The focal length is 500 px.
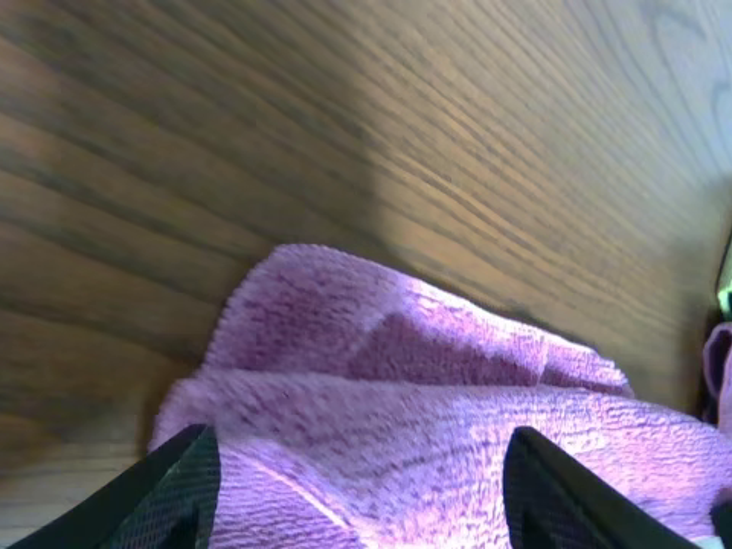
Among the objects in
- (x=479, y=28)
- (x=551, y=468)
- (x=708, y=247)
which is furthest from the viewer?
(x=708, y=247)

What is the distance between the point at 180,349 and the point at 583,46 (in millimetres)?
225

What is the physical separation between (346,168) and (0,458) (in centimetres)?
10.6

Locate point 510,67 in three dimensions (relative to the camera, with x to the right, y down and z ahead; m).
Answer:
(0.056, -0.081, 0.195)

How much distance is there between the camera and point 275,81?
127mm

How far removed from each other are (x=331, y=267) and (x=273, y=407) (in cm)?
4.3

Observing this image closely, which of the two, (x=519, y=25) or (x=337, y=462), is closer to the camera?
(x=337, y=462)

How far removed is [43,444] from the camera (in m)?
0.10

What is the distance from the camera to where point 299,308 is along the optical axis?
0.13 meters

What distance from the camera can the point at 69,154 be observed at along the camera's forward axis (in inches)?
3.85

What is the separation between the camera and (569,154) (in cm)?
23.1

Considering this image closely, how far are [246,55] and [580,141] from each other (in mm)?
176

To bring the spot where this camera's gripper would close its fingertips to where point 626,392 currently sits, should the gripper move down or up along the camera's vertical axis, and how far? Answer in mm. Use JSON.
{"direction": "down", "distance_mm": 26}

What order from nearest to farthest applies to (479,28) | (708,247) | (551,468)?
(551,468), (479,28), (708,247)

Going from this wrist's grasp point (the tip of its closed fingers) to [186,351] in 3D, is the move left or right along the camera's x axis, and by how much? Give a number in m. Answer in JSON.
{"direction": "left", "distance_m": 0.040}

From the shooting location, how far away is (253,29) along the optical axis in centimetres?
12.2

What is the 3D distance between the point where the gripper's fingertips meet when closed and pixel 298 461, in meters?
0.02

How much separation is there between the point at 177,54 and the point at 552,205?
17.1 centimetres

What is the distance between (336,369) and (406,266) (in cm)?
4.3

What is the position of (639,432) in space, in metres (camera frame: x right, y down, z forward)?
(0.116, 0.067, 0.210)

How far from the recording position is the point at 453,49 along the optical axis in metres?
0.17

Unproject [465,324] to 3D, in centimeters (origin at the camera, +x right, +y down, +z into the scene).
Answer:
(3.5, 1.7, 17.4)

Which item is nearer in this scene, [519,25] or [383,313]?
[383,313]

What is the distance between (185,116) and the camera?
11.3 centimetres

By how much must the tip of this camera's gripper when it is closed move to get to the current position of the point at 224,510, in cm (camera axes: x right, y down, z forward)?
(-2.8, 1.8, 1.2)

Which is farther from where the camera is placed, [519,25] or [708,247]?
[708,247]

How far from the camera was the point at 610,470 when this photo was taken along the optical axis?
198 millimetres
